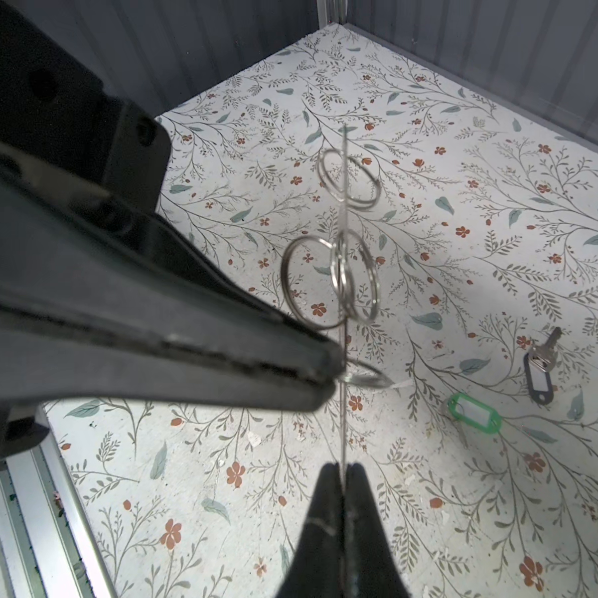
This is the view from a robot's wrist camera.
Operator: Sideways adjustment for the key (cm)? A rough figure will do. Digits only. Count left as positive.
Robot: -20
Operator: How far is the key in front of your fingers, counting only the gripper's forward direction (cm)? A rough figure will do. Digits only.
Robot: 21
